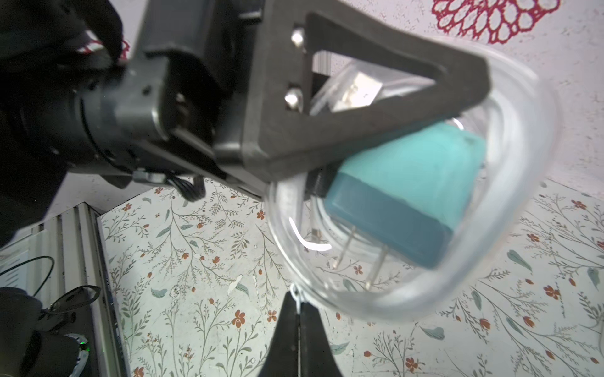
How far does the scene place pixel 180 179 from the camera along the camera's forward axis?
0.344 feet

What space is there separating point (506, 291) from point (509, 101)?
1.148 feet

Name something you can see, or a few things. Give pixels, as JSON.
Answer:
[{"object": "silvery cable plug", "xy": [359, 91]}]

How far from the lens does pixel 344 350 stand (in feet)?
0.860

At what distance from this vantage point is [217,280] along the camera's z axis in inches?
13.03

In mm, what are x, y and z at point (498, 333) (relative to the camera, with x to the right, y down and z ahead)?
(247, 173, 261)

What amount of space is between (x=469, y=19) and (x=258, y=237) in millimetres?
563

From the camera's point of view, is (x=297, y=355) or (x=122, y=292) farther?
(x=122, y=292)

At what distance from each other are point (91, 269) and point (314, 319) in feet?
1.539

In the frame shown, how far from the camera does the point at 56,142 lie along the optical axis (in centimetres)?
9.6

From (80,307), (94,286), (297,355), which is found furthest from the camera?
(94,286)

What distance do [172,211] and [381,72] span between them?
460mm

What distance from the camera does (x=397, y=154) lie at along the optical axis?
71 mm

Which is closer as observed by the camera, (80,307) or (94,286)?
(80,307)

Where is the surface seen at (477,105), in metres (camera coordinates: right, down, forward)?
(0.057, -0.024, 0.067)

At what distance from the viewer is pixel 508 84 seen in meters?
0.072

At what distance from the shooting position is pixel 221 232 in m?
0.387

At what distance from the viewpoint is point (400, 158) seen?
71 millimetres
